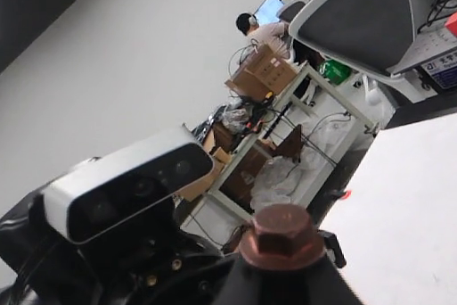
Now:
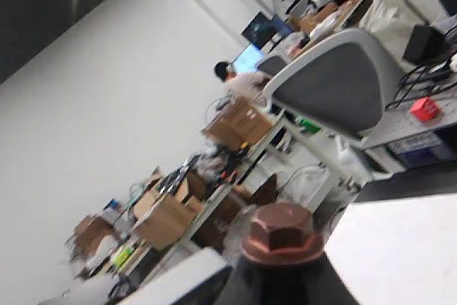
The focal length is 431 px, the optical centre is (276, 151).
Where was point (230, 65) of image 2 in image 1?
[252, 17]
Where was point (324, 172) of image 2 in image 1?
[350, 120]
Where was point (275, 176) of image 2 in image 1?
[300, 126]
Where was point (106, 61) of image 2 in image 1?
[127, 19]
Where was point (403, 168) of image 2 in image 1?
[435, 93]
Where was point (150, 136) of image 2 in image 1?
[175, 92]
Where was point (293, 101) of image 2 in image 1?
[318, 38]
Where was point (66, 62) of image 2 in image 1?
[88, 21]
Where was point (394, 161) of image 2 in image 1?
[425, 88]
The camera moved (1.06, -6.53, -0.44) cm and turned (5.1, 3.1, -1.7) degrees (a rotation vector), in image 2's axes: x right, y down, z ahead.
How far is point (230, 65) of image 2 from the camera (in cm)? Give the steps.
In image 1: (252, 17)
Lens distortion: small
With the camera's turn undone = (252, 17) rotated by (-5.1, -3.1, 1.7) degrees = (233, 57)
Disparity in y = 57 - 65 = -8 px, too small to triangulate
Estimated depth ~ 361.2 cm
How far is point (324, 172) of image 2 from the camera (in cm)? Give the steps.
In image 1: (350, 120)
Lens distortion: small
With the camera's turn undone = (350, 120) rotated by (-5.1, -3.1, 1.7) degrees = (326, 160)
Disparity in y = 160 - 172 = -12 px
Pixels from centre = 160 - 151 = 9 px
Depth = (focal length * move down - pixels from centre * move ahead) / disparity = (431 * (-6.53) - 9 * (-0.44)) / (-12) = (-2814.43 - (-3.96)) / (-12) = -2810.47 / (-12) = 234.2 cm
